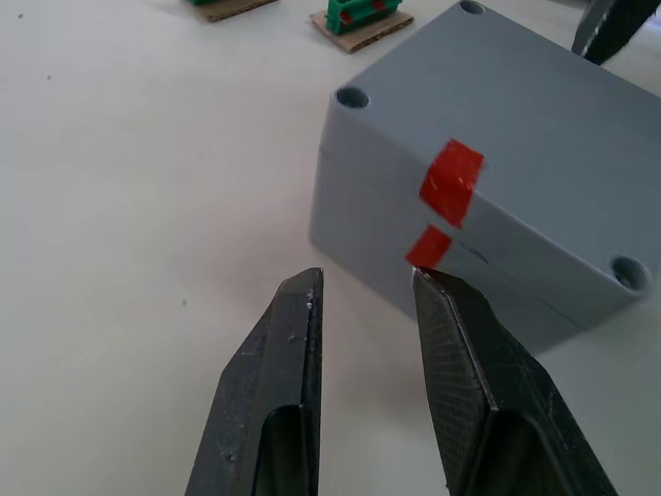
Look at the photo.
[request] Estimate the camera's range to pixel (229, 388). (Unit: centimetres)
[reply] Approx. 6.3 cm.
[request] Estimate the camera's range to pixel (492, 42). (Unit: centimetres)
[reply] Approx. 11.1 cm.
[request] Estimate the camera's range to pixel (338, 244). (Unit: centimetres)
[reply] Approx. 12.1 cm.
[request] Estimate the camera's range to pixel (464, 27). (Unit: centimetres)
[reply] Approx. 11.3 cm.
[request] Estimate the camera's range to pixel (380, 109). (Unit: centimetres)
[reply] Approx. 9.0 cm.
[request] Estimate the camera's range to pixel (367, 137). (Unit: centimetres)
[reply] Approx. 9.0 cm.
